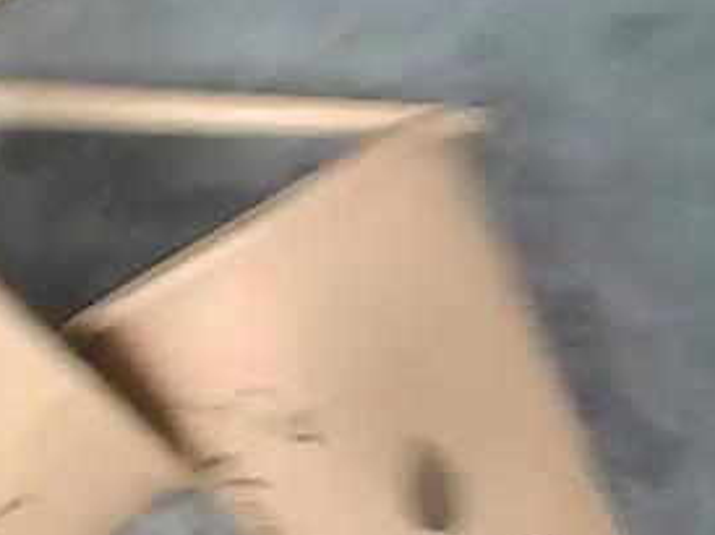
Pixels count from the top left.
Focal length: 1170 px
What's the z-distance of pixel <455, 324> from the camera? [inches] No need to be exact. Its depth is about 7in.
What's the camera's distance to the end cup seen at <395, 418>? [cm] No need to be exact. Its depth is about 17cm.
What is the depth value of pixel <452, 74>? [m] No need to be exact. Looks like 0.24m.
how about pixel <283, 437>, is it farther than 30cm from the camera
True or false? false
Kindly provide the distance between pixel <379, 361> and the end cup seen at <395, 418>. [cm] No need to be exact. approx 1cm
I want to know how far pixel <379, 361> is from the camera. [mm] 170mm.
